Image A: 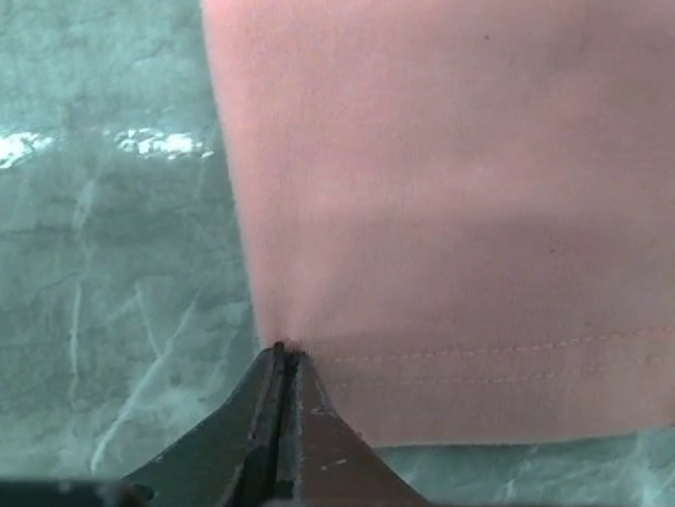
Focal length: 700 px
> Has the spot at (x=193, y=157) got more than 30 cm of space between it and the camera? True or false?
False.
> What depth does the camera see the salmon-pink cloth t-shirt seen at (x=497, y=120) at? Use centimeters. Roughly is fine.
13 cm.
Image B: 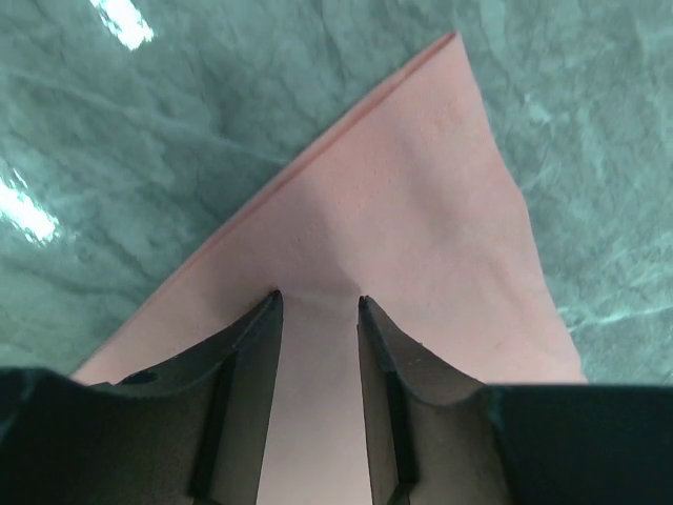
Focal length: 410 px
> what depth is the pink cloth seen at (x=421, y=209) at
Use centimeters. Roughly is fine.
16 cm.
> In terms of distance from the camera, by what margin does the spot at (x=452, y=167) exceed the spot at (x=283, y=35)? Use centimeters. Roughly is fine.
4 cm.
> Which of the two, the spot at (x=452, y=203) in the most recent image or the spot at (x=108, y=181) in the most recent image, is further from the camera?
The spot at (x=452, y=203) in the most recent image.
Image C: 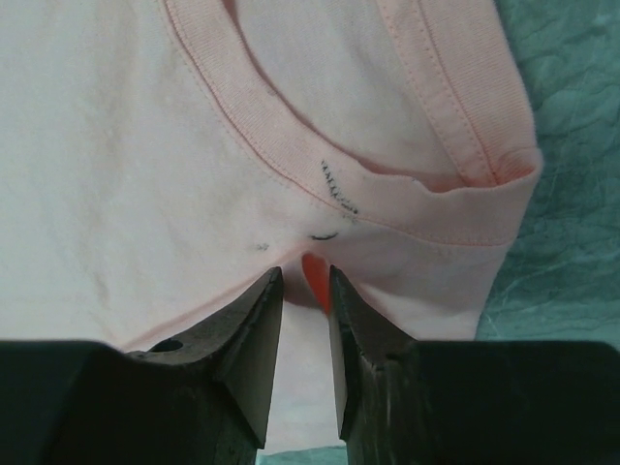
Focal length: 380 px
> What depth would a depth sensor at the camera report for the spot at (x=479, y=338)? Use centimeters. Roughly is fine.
15 cm.
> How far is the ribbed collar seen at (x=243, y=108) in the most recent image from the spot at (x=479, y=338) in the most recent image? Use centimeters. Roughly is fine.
13 cm.
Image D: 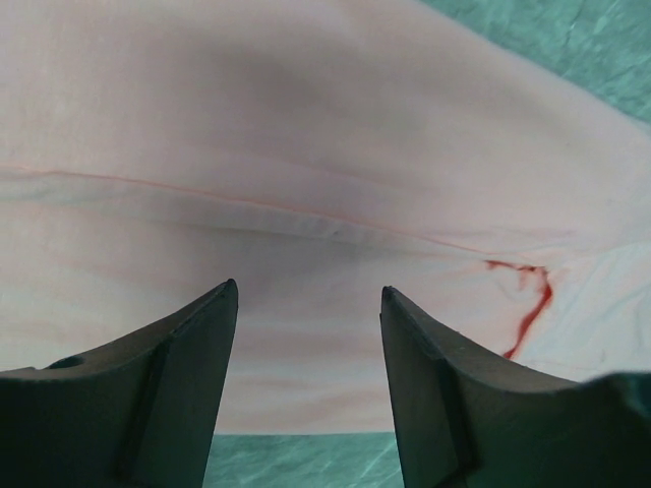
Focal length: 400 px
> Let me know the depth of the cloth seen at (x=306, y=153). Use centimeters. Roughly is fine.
16 cm.
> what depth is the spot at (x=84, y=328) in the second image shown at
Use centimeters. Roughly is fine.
13 cm.
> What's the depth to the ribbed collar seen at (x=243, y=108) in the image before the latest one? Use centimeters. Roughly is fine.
14 cm.
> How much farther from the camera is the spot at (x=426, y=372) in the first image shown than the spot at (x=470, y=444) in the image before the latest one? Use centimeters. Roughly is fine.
12 cm.
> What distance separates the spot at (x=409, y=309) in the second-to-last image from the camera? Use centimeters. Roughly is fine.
16 cm.
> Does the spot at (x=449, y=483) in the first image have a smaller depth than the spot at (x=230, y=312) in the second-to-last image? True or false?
False.
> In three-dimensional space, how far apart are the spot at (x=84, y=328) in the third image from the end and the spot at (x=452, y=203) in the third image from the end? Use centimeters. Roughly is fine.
14 cm.
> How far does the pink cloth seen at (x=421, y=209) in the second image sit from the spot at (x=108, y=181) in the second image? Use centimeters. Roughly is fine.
11 cm.
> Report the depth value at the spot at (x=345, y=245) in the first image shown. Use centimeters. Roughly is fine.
14 cm.
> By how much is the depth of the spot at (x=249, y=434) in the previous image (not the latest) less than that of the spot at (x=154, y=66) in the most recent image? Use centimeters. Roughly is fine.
4 cm.
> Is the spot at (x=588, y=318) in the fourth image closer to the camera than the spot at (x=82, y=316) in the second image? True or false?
False.
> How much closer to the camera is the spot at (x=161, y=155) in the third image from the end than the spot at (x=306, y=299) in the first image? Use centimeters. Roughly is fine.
2 cm.
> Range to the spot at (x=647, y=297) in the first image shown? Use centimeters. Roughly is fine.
15 cm.
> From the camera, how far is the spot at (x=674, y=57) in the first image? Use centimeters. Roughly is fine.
13 cm.
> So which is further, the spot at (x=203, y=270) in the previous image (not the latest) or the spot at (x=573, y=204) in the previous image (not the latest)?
The spot at (x=203, y=270) in the previous image (not the latest).
